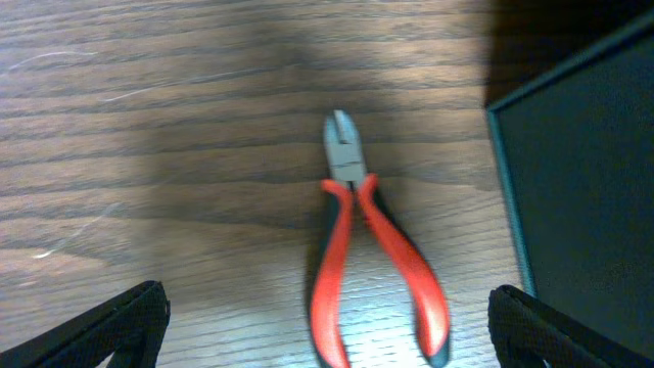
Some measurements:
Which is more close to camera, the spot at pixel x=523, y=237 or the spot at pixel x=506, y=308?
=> the spot at pixel x=506, y=308
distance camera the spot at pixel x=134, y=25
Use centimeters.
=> 14.2cm
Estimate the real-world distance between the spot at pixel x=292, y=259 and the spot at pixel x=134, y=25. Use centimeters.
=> 12.2cm
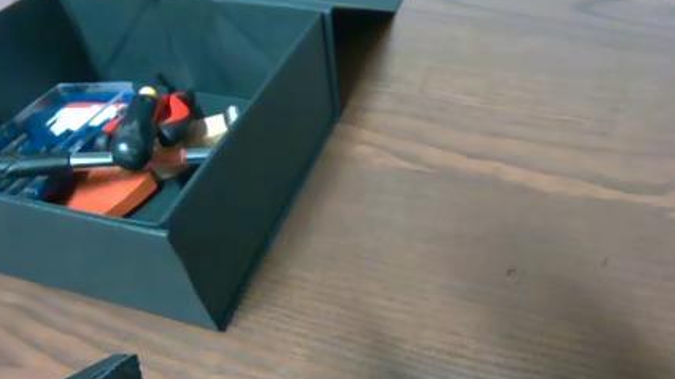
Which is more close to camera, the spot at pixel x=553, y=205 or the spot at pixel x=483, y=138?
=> the spot at pixel x=553, y=205
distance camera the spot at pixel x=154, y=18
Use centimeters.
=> 35.9cm
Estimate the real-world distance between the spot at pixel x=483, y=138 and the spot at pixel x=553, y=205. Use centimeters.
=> 7.0cm
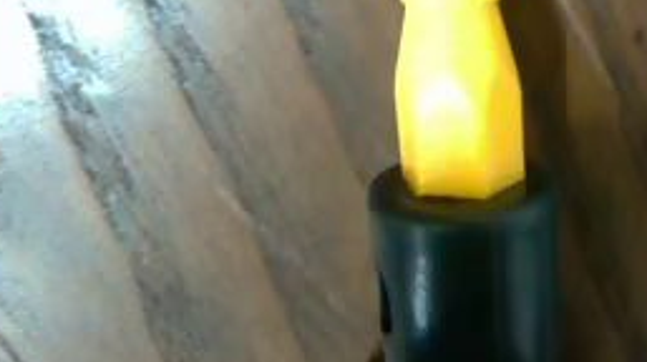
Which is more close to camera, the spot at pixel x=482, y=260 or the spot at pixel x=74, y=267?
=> the spot at pixel x=482, y=260
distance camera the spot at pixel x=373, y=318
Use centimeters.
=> 9.5cm
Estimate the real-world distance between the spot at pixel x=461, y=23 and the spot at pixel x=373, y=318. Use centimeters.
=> 3.9cm
